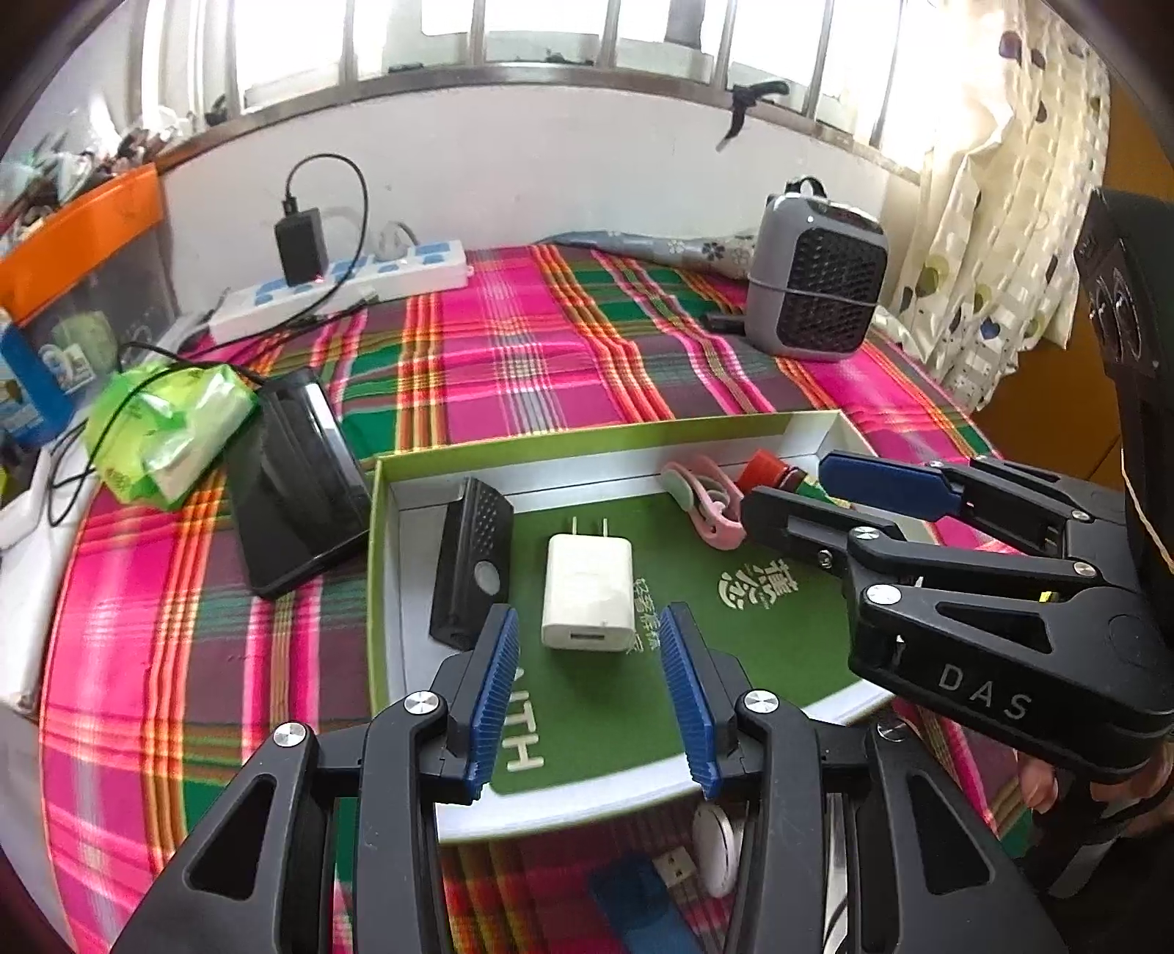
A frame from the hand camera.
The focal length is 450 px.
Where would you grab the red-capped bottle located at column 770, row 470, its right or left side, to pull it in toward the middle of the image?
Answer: Left.
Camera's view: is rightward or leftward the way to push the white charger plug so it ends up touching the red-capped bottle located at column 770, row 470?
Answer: Rightward.
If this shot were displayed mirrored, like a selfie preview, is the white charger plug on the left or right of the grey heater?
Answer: Right.
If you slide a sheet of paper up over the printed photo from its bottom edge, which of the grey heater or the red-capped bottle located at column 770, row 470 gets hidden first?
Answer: The red-capped bottle.
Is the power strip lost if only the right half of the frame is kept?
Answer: Yes.
